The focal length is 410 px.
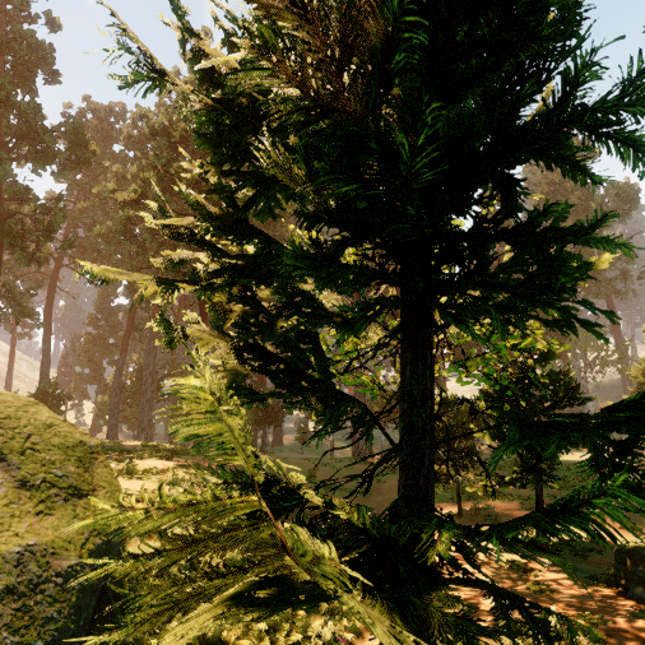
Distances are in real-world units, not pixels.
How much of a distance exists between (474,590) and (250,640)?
23.6ft

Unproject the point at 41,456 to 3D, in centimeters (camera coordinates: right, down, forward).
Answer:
(-399, 194, 592)

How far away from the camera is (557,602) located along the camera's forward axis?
32.1 feet

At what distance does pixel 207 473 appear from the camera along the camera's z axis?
50.2 feet

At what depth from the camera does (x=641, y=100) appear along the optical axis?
1974 millimetres

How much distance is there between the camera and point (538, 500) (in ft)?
47.7

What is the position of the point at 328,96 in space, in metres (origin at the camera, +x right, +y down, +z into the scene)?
(0.04, -1.23, 2.33)

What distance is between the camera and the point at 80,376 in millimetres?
60628

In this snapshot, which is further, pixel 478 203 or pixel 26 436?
pixel 26 436

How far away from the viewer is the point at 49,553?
484 centimetres

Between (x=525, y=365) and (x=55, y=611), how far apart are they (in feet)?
48.1

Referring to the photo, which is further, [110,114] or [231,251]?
[110,114]

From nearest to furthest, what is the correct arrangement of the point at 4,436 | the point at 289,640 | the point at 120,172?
the point at 4,436 → the point at 289,640 → the point at 120,172

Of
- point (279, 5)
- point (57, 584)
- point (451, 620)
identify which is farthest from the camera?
point (57, 584)

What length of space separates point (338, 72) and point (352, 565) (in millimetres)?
2928

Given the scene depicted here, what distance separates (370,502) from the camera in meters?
22.3

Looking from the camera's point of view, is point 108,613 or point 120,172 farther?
point 120,172

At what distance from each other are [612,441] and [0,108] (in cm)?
3230

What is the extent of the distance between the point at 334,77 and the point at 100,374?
6566cm

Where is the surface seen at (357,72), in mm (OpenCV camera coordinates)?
(198, -1337, 2281)

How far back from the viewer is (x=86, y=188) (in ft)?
134

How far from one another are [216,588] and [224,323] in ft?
16.6

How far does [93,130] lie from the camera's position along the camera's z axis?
4689cm
